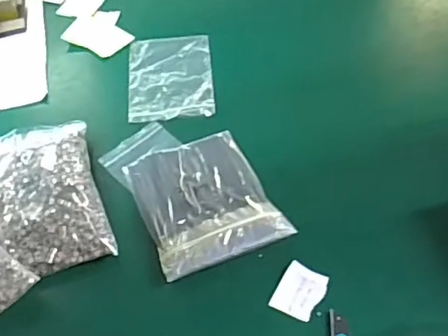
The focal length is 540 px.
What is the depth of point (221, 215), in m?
0.636
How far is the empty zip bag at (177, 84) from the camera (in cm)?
78.9
